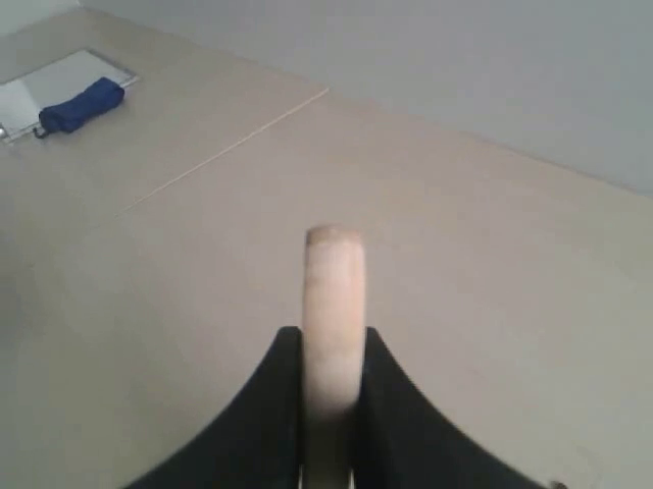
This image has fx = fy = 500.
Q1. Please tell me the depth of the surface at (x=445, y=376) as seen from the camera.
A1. 405 millimetres

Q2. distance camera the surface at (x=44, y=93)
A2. 1009 millimetres

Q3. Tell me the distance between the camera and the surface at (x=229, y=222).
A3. 613 millimetres

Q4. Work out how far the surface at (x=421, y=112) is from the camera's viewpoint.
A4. 689 millimetres

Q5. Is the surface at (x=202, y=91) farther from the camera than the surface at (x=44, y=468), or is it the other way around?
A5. the surface at (x=202, y=91)

